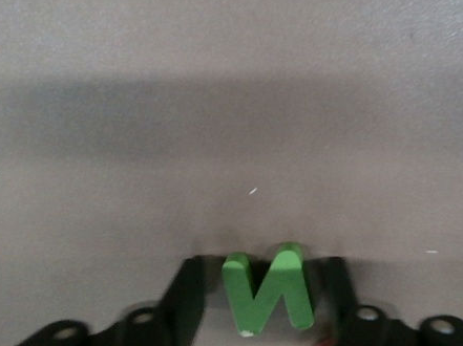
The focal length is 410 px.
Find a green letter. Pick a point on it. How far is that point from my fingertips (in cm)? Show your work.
Where the fingertips would meet: at (263, 278), depth ≈ 16.4 cm
Green letter: at (253, 306), depth ≈ 15.2 cm
Ahead = object depth − fingertip depth = 15.2 − 16.4 = -1.2 cm
Right of the fingertips ≈ -0.3 cm
Down from the fingertips ≈ 0.7 cm
Straight-line distance = √(ahead² + right² + down²) = √((-1.2)² + (-0.3)² + 0.7²) = 1.4 cm
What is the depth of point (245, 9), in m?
0.143
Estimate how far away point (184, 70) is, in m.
0.147
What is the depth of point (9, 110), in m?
0.153
